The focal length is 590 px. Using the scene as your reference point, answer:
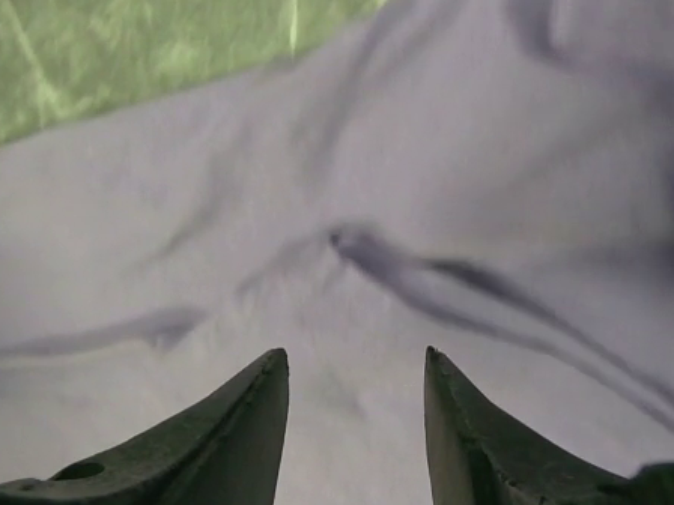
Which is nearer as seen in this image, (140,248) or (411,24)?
(411,24)

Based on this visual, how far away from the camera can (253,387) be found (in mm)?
115

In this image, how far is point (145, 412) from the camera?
0.296 m

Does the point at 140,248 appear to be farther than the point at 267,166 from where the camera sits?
Yes

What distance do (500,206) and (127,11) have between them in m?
0.159

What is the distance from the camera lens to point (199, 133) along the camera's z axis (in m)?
0.233

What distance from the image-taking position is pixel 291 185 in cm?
21.9

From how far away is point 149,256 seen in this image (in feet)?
0.862

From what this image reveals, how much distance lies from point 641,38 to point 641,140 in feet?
0.087

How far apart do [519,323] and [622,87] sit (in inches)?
3.05

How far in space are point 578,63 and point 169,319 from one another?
19.4 cm

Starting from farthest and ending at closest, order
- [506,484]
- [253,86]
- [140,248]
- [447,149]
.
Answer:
1. [140,248]
2. [253,86]
3. [447,149]
4. [506,484]

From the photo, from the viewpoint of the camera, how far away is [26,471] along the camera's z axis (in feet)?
1.221

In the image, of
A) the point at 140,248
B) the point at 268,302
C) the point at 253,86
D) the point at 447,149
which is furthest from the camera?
the point at 140,248

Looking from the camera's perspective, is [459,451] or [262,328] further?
[262,328]

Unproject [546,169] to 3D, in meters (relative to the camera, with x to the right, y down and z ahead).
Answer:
(0.062, -0.025, 0.174)

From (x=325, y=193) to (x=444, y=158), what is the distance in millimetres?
46

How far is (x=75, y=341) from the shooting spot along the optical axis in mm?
303

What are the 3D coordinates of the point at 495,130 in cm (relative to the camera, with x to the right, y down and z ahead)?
(4.8, -3.7, 17.8)

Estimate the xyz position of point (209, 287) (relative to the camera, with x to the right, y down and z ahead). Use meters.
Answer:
(-0.053, 0.015, 0.252)

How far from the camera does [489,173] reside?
18.3 centimetres

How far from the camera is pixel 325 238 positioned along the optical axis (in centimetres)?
21.8

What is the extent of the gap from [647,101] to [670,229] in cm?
3.6
